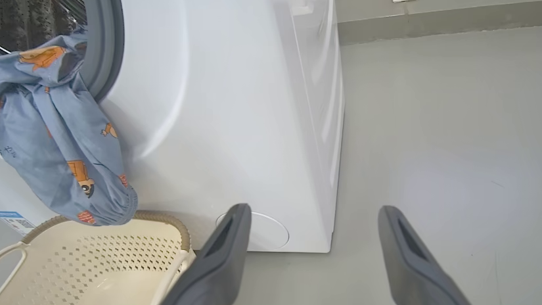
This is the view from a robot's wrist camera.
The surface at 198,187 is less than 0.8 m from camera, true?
Yes.
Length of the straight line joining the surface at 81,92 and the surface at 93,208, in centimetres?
About 12 cm.
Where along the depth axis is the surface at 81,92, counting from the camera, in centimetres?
About 33 cm.
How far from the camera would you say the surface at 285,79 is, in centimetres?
About 26 cm.
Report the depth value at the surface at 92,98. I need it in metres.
About 0.34 m.
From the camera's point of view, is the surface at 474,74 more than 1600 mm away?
No.
